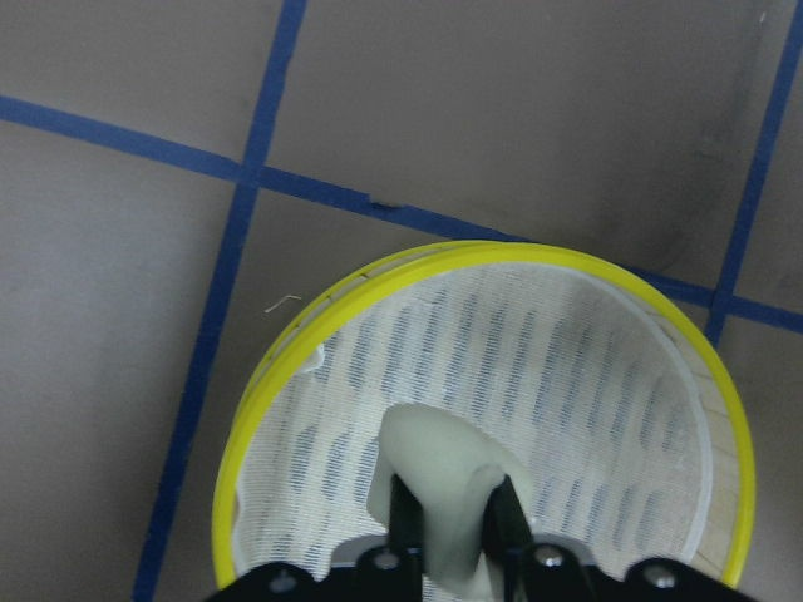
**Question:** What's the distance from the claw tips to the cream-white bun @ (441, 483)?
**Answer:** 0.021 meters

